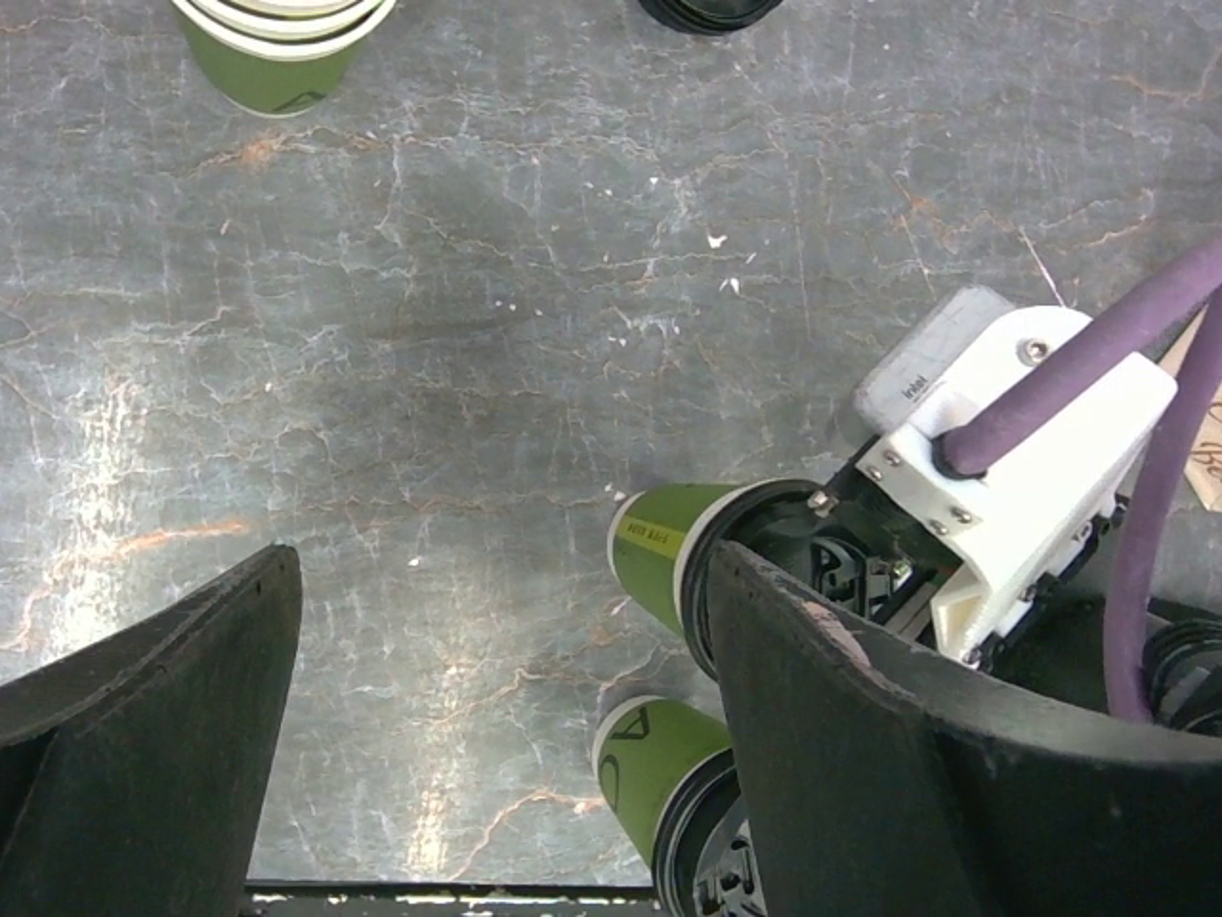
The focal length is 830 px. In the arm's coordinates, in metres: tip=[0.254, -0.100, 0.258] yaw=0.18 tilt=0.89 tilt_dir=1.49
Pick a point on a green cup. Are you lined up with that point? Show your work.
Green cup: at (275, 77)
Where the gripper would land, going straight down: (349, 484)
Gap right in the image: about -0.033 m
Gap up in the image: about 0.154 m
Image right, in the arm's axes = (cos(yaw), sin(yaw)) = (cos(0.18), sin(0.18)) = (0.984, 0.179)
Image up, in the arm's axes = (-sin(yaw), cos(yaw)) = (-0.179, 0.984)
Move = gap right * image right + gap up * image up = -0.033 * (0.984, 0.179) + 0.154 * (-0.179, 0.984) = (-0.060, 0.146) m
Target = tip + move = (0.254, -0.100) + (-0.060, 0.146) = (0.194, 0.046) m
Length of the move = sqrt((-0.060)^2 + 0.146^2) = 0.158 m
Lined up (within 0.02 m)? 0.158 >= 0.02, so no
